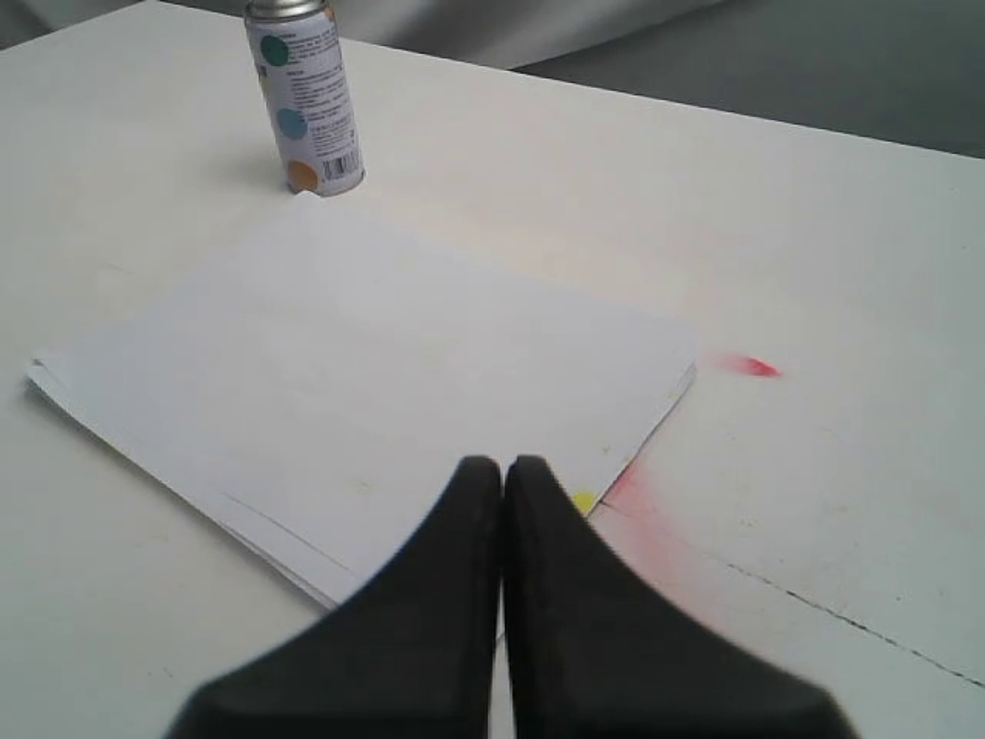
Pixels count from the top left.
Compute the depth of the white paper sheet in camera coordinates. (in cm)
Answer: 40.5 cm
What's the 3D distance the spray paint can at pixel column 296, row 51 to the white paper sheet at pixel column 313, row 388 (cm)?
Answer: 24.1 cm
